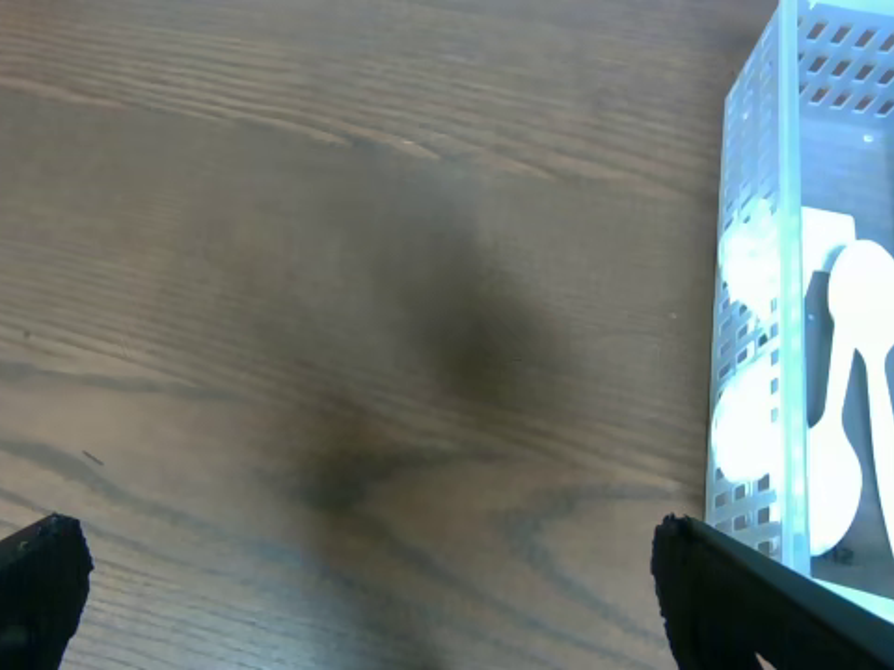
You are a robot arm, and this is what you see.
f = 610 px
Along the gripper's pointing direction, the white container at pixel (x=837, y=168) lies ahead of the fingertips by 312 millimeters.
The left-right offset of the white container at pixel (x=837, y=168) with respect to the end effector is 296 millimeters right.
